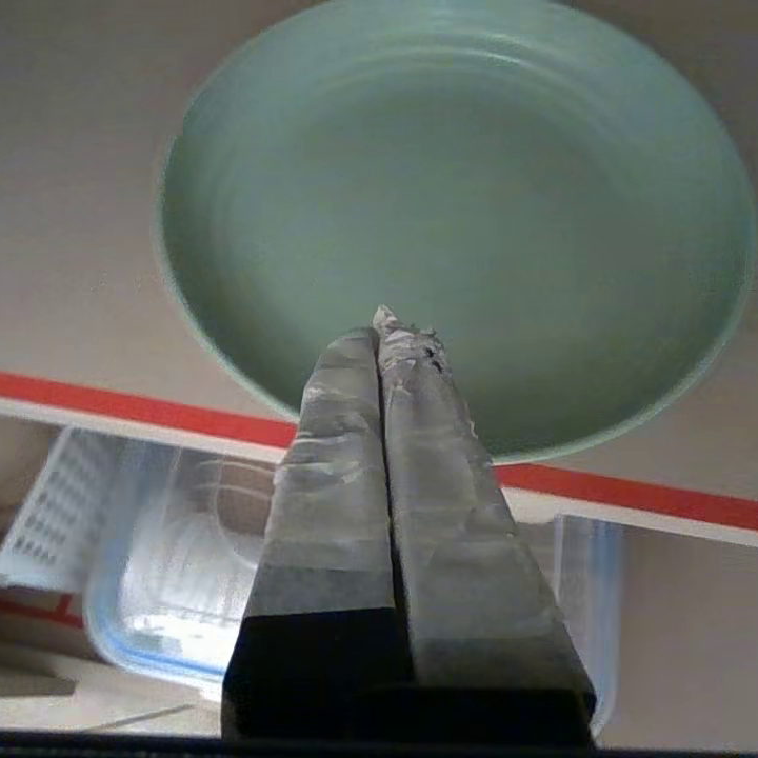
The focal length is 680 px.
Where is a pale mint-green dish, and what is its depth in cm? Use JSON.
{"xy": [451, 161], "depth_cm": 27.5}
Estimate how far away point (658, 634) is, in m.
0.371
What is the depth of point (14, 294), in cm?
25.6
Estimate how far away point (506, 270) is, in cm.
25.2
